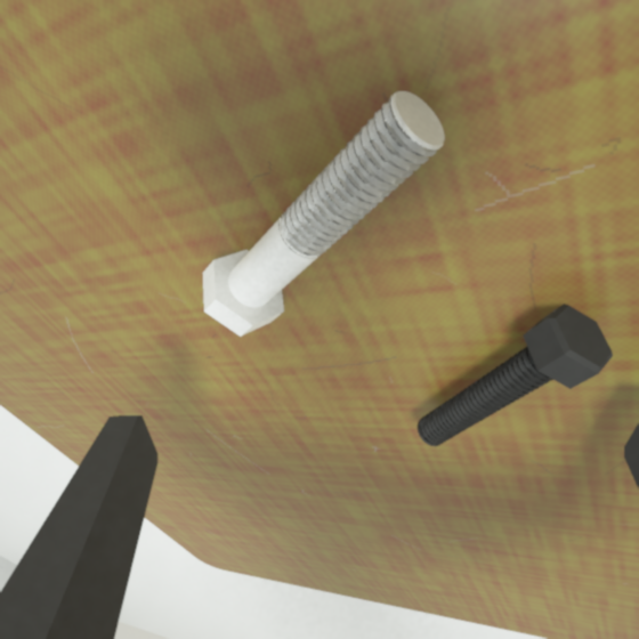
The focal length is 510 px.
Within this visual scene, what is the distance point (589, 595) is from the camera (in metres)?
0.184

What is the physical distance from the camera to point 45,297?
14.9cm

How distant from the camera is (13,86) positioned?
9.7 cm

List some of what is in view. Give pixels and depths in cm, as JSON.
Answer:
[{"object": "bolt", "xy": [322, 213], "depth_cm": 8.1}]

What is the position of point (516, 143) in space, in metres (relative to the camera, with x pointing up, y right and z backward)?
(0.026, 0.029, -0.076)

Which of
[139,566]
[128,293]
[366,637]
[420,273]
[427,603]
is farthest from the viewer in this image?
[139,566]

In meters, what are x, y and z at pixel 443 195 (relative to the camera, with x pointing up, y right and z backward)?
(0.021, 0.021, -0.086)

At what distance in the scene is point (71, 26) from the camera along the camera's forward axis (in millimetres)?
84

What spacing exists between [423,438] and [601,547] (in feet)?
0.261

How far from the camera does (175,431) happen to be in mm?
191

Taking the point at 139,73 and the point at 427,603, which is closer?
the point at 139,73

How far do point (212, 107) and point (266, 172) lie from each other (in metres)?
0.014

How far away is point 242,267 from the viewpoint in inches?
3.88

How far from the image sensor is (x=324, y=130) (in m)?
0.084

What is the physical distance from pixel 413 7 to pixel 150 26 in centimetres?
4.1

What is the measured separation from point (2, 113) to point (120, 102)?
3.0 centimetres

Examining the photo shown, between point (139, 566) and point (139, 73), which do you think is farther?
point (139, 566)

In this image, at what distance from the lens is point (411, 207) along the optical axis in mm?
90
